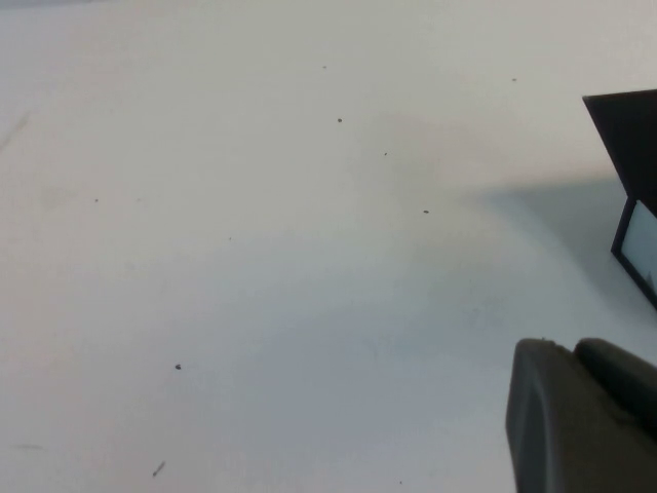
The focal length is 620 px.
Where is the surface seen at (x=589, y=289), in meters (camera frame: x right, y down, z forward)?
(0.137, 0.018, 0.323)

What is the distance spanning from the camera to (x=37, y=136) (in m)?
0.506

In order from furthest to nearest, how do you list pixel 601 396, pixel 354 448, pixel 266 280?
pixel 266 280
pixel 354 448
pixel 601 396

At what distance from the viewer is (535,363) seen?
0.318 feet

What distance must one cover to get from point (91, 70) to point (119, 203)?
224 mm

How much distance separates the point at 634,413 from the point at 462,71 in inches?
17.81

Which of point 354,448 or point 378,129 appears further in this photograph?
point 378,129

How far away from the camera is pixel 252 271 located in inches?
14.20

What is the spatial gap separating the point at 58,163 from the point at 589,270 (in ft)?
1.234

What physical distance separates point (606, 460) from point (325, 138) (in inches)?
16.02

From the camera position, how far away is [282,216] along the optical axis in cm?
39.5

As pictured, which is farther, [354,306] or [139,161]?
[139,161]

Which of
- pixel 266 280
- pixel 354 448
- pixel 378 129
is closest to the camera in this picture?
pixel 354 448

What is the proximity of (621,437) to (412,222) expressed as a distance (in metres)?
0.310

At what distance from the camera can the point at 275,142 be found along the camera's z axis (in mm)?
457

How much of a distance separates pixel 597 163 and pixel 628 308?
121mm

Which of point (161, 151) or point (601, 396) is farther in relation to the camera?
point (161, 151)

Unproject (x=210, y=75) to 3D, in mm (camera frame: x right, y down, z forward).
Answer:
(-100, -158, 547)

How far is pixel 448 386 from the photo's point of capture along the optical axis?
0.290m

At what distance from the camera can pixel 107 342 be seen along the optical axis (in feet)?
1.095

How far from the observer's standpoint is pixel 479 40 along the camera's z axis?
53.5 cm

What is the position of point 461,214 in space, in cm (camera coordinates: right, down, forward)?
(8.3, -2.5, 37.7)

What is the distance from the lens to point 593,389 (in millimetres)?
87
